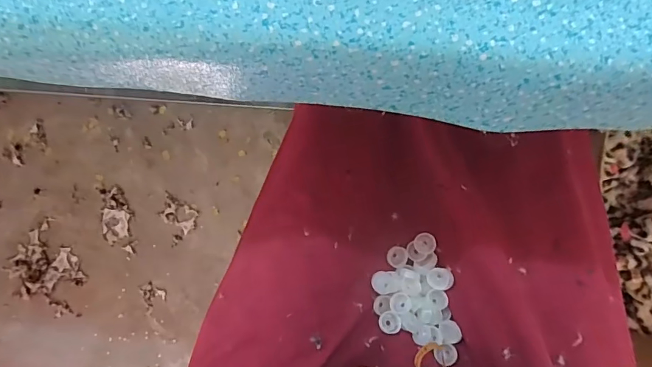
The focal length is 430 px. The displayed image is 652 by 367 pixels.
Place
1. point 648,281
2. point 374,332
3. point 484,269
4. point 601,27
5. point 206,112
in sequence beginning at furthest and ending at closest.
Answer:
1. point 206,112
2. point 648,281
3. point 374,332
4. point 484,269
5. point 601,27

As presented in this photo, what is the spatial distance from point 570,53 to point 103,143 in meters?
0.972

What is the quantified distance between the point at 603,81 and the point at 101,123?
0.973 m

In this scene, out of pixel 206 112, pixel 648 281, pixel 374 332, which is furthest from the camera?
pixel 206 112

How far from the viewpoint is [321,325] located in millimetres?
303

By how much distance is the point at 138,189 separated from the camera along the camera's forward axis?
37.13 inches

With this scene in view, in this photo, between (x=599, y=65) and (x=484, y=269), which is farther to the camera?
(x=484, y=269)

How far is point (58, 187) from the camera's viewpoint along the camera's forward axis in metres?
0.958

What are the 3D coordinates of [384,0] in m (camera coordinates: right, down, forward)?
(0.021, -0.067, 0.158)

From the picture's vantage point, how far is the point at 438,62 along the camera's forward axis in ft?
0.531

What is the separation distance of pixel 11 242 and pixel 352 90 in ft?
3.583

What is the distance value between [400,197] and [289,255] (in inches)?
3.96

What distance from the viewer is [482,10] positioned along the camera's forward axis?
0.516 feet

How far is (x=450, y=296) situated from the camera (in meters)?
0.333

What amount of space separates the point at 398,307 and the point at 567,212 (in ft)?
0.455

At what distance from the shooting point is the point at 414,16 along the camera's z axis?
0.519ft

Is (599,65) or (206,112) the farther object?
(206,112)

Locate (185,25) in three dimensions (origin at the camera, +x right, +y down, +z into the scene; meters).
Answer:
(-0.054, -0.061, 0.164)

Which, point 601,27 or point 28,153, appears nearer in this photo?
point 601,27

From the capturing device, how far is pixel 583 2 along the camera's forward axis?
156 mm

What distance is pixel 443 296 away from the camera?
13.12 inches

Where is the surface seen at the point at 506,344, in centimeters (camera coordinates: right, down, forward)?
(11.9, 10.7, 28.5)

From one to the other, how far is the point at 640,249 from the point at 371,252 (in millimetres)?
642
